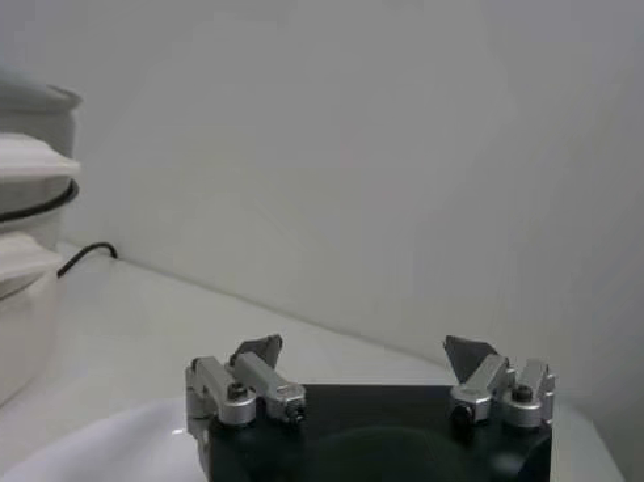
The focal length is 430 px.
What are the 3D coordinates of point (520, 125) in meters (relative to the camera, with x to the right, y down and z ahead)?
(0.204, -0.119, 0.430)

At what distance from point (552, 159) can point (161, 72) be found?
0.471 meters

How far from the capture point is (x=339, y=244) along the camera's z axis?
0.515m

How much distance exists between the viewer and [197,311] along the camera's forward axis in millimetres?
522

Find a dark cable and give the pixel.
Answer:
(80,256)

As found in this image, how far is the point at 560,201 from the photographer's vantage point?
0.432 metres

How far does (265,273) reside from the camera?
551 millimetres

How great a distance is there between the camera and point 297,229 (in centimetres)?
52.8

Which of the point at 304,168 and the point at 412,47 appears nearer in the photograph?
the point at 412,47

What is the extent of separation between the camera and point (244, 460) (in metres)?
0.125

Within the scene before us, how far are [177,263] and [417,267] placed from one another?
319 mm

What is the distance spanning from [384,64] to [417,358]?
1.115 ft

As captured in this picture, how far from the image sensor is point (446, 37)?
1.432 ft

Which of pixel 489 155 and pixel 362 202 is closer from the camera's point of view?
pixel 489 155

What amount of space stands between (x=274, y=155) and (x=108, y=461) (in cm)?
35.2

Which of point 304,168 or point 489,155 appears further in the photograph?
point 304,168

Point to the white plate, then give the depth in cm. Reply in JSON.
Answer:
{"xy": [92, 452], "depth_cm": 27.7}

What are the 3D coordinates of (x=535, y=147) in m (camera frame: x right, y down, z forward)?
(0.220, -0.096, 0.429)

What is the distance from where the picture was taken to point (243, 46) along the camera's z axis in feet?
1.680
